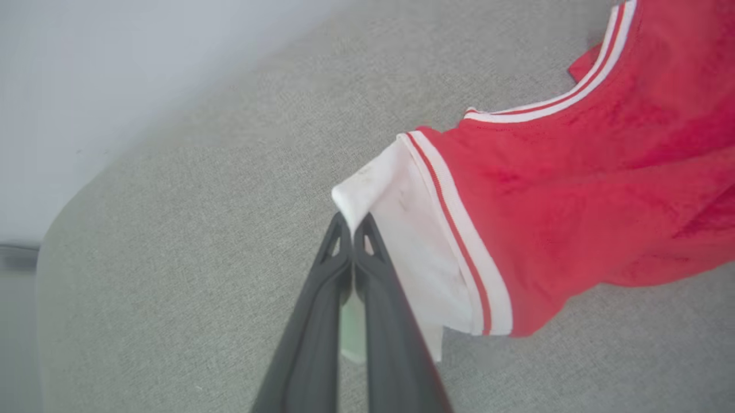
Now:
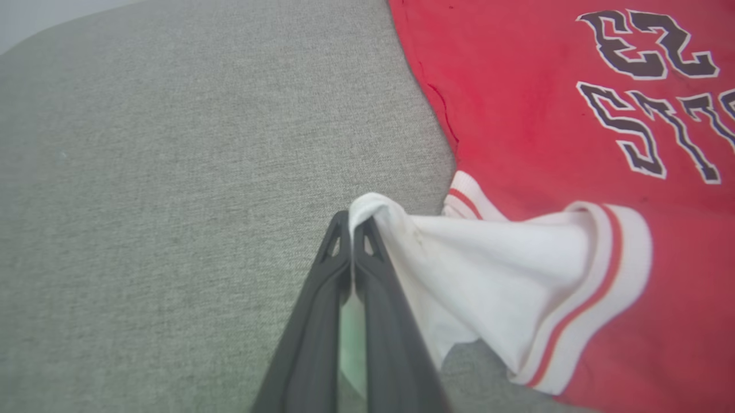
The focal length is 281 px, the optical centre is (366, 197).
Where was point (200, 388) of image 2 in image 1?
out of view
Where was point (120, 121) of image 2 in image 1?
[222, 342]
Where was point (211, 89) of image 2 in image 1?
[276, 285]
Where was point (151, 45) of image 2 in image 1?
[188, 241]
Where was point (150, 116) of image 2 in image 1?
[243, 329]
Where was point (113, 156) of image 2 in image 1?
[240, 378]
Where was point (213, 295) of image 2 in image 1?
out of view
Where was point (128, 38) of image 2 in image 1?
[160, 236]
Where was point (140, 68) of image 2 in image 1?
[198, 275]
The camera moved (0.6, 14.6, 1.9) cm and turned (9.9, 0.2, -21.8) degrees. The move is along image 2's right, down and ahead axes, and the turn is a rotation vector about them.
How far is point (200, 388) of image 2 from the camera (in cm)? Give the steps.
In image 1: out of view, so can't triangulate
Depth by eye ≈ 10.6 cm
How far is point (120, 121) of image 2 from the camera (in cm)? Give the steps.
In image 1: (222, 342)
Lens distortion: too large to triangulate
Depth by eye ≈ 17.5 cm
